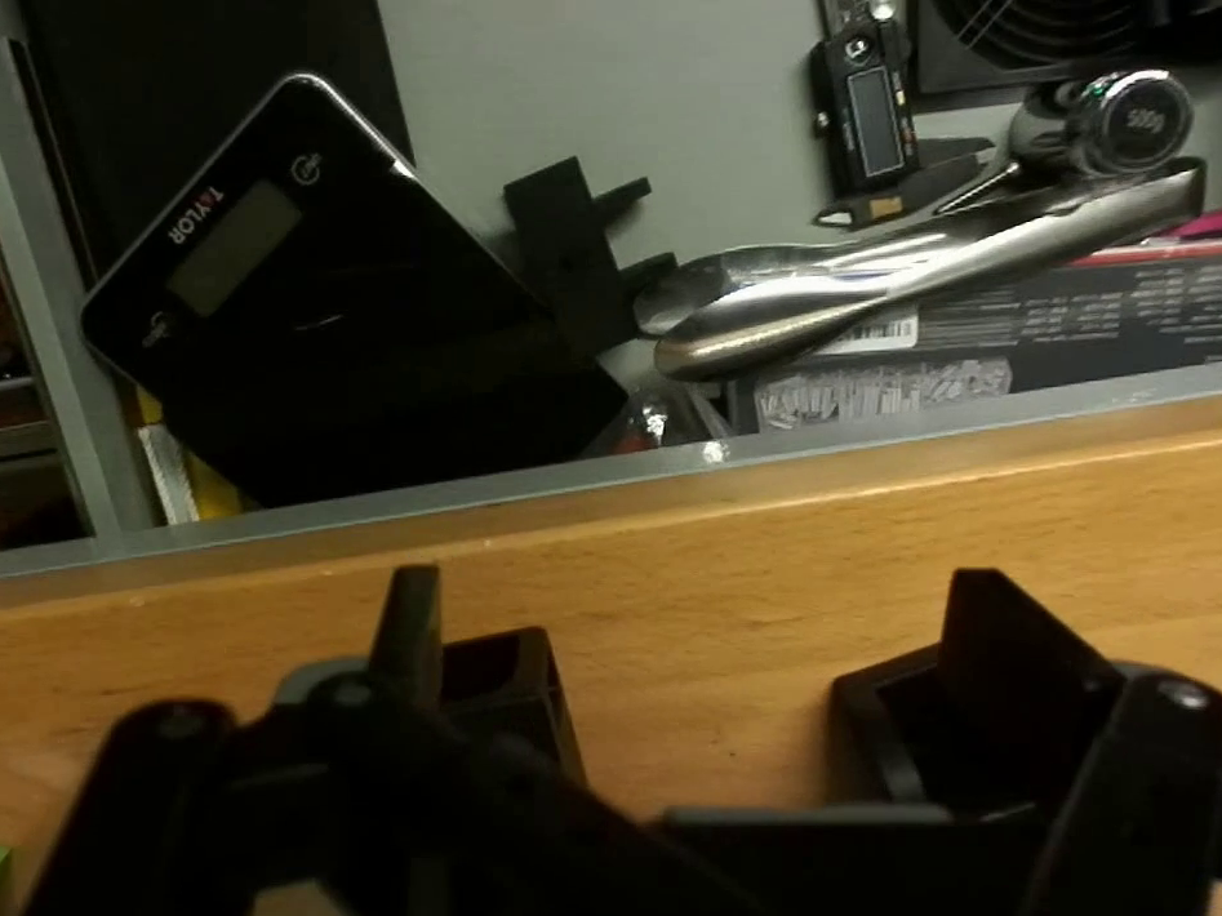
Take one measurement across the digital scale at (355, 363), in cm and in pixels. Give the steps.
Real span ≈ 14.7 cm
Edge pixels: (216, 467), (468, 232)
Span in the image = √((468 - 216)² + (467 - 232)²) = 345 px
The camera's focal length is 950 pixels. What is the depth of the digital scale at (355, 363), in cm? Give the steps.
Distance = focal length × real span / span in the image = 950 × 14.7 / 345 = 40.5 cm
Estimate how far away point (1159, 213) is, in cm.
37.1
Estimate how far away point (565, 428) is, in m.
0.406
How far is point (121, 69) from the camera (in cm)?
36.9
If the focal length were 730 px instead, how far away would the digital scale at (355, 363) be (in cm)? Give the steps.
Distance = focal length × real span / span in the image = 730 × 14.7 / 345 = 31.1 cm
